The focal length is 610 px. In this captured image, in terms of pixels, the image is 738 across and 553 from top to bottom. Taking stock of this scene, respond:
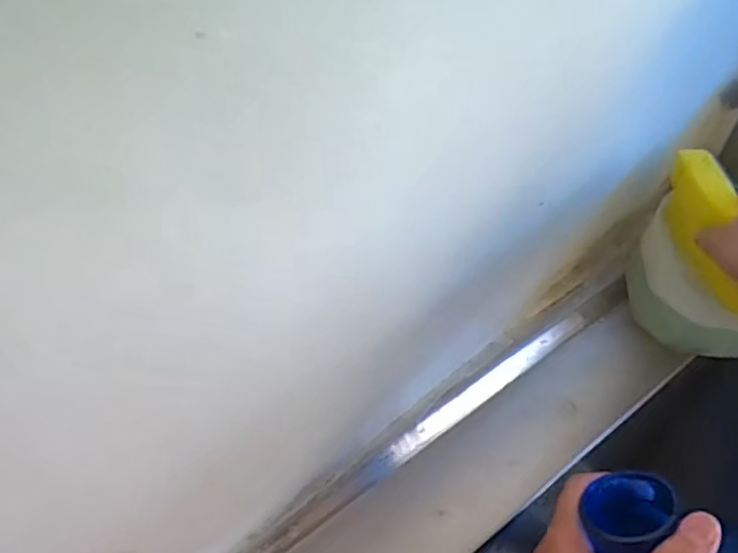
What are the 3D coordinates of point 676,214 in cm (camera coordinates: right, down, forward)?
(25.3, -5.1, 49.3)

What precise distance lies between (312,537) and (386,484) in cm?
5.9

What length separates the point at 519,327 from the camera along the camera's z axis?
511 millimetres

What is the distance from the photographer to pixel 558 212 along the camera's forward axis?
1.466ft

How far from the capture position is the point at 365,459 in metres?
0.427

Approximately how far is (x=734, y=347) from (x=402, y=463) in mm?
301

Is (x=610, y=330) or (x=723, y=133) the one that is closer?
(x=610, y=330)

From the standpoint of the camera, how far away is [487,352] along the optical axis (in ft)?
1.600

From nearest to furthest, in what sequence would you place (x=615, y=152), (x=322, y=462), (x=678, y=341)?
(x=322, y=462)
(x=615, y=152)
(x=678, y=341)

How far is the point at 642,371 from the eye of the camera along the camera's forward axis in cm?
49.5

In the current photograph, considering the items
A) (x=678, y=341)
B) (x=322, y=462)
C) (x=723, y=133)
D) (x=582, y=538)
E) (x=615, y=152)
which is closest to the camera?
(x=582, y=538)

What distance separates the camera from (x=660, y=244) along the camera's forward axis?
0.496 m

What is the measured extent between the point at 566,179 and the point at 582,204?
58mm

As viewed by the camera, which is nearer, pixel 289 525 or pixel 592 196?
pixel 289 525

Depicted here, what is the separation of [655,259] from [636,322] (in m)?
0.062

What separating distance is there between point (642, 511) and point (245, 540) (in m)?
0.240

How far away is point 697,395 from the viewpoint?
643 millimetres

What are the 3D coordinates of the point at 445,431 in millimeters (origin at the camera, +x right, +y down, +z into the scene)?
(57, 114, 448)

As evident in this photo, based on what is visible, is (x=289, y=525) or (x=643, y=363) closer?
(x=289, y=525)

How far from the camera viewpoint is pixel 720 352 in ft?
1.662

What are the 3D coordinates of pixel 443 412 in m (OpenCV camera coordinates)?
(0.056, 0.101, 0.454)

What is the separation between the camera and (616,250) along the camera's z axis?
0.563 meters

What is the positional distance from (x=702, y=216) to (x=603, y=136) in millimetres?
112
